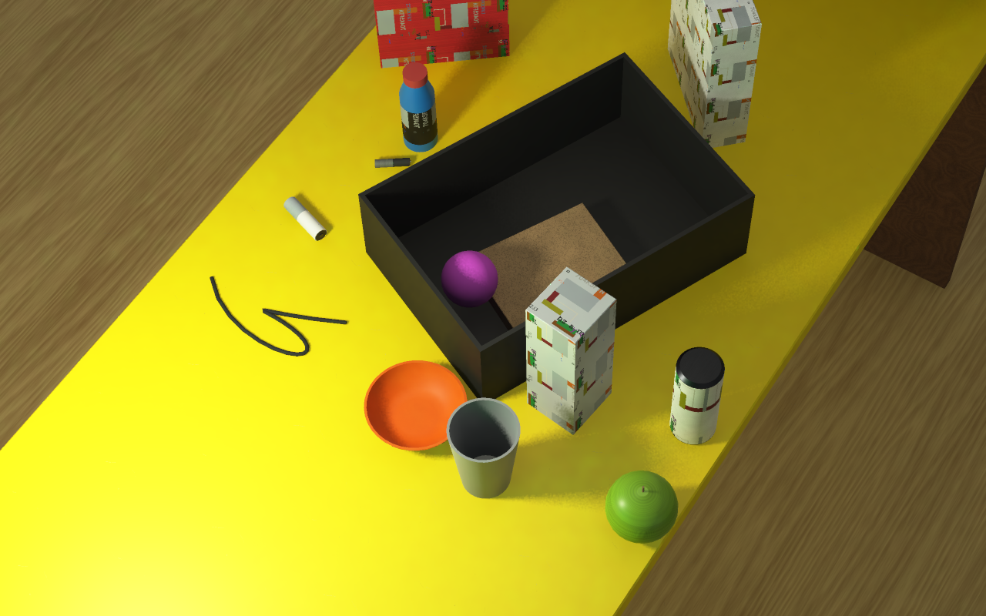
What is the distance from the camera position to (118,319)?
7.642 ft

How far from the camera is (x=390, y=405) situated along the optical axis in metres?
2.250

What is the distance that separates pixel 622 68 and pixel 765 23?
267 millimetres

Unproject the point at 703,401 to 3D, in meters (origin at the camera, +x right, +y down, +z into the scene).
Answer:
(0.230, 0.102, 2.133)

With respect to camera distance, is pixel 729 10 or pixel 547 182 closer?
pixel 729 10

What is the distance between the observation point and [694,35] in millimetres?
2364

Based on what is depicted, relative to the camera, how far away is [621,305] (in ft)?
7.443

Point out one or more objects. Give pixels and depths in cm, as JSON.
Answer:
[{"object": "cup", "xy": [484, 440], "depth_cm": 219.2}, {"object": "battery", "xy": [305, 219], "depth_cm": 238.1}]

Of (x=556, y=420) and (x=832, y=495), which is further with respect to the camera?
(x=832, y=495)

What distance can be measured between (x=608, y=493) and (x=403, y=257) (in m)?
0.363

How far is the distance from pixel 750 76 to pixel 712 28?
0.345 feet

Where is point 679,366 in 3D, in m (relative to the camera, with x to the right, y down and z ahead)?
(0.202, 0.064, 2.121)

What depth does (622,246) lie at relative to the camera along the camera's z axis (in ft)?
7.765

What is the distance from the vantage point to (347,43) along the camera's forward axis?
137.41 inches

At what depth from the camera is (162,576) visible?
2147 mm

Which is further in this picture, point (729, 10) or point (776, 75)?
point (776, 75)

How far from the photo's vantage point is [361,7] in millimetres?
3536

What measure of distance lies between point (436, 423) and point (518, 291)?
7.54 inches
